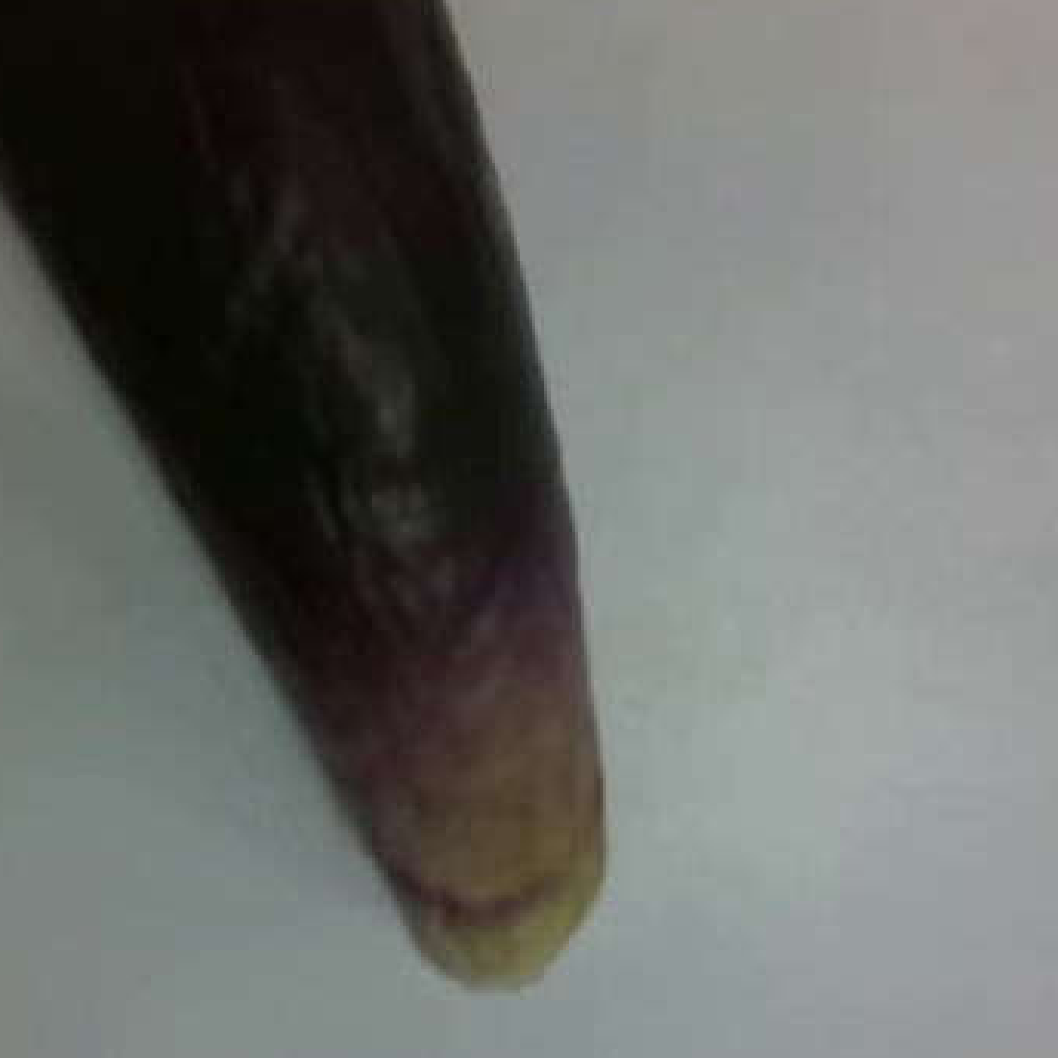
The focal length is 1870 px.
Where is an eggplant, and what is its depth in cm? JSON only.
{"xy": [204, 69], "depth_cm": 14.9}
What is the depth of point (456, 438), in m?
0.165
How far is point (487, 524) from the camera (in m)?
0.170
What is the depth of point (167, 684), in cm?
21.0
